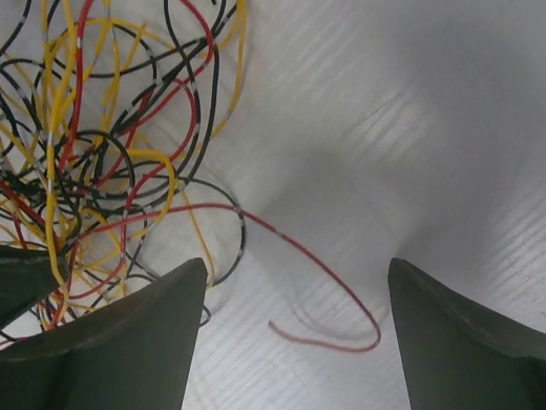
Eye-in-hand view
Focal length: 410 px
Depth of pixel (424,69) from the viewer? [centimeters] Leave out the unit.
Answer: 13.4
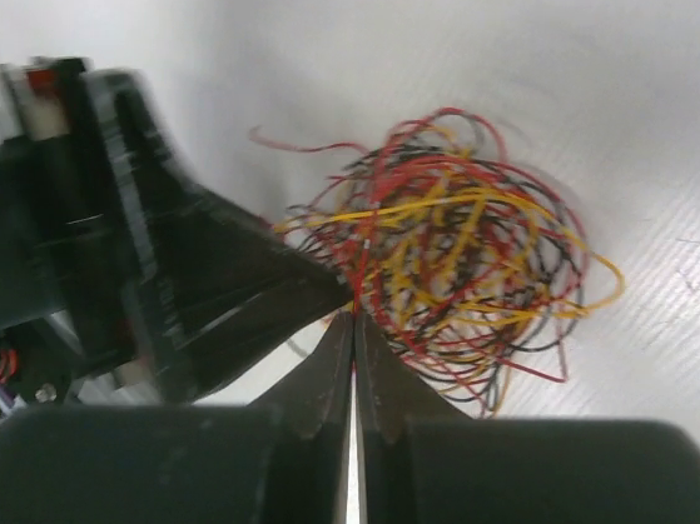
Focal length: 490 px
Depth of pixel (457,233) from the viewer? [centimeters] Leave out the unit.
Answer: 20.3
